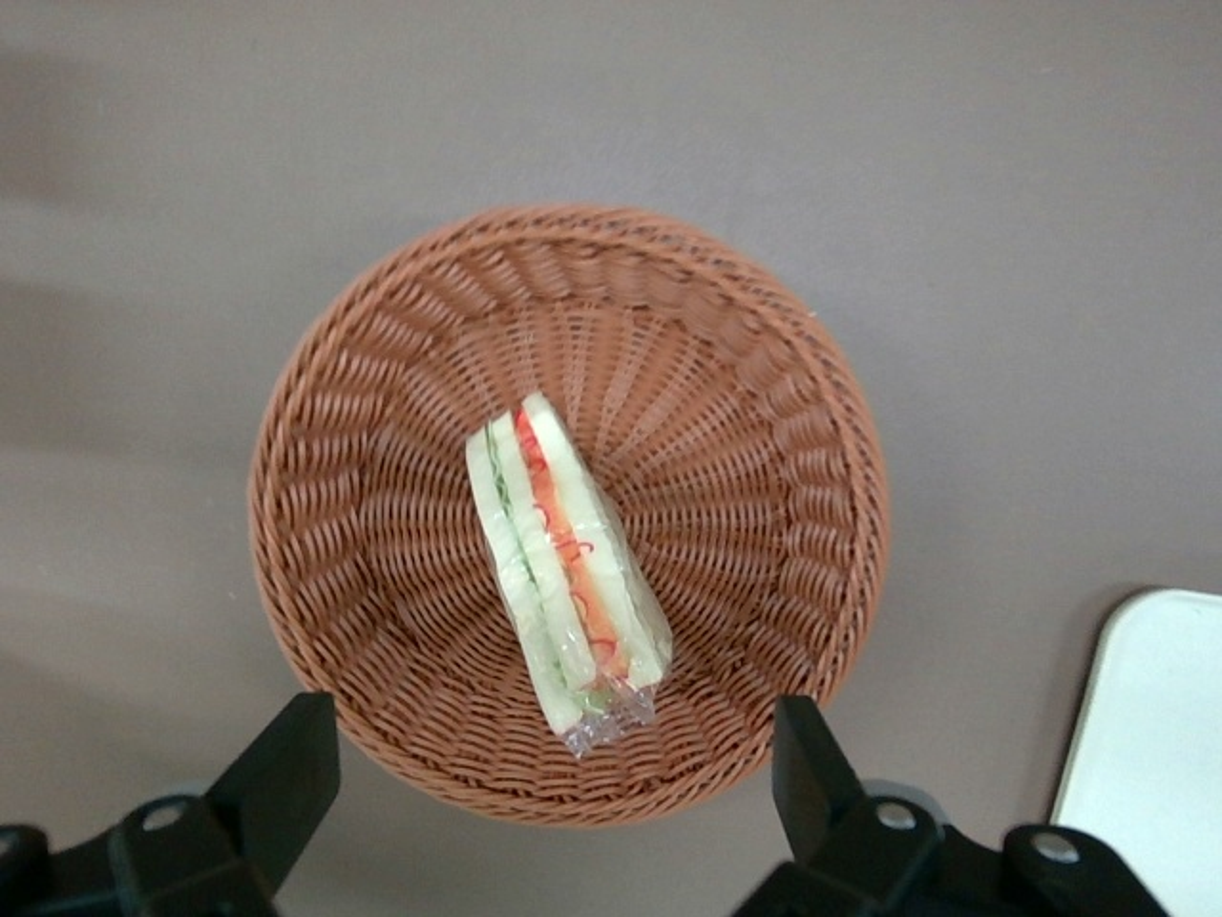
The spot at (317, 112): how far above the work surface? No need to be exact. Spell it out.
Zero millimetres
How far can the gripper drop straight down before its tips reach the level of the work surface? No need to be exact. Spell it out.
Two hundred thirty-one millimetres
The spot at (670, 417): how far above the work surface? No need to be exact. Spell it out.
Sixteen millimetres
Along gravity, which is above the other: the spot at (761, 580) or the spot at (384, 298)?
The spot at (384, 298)
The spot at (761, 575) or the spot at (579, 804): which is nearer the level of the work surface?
The spot at (761, 575)
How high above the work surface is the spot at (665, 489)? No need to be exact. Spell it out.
Nineteen millimetres
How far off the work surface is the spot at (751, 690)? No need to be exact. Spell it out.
Thirty-eight millimetres
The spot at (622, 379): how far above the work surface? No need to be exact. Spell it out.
Seventeen millimetres
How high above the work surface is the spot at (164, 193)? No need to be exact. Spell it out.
Zero millimetres
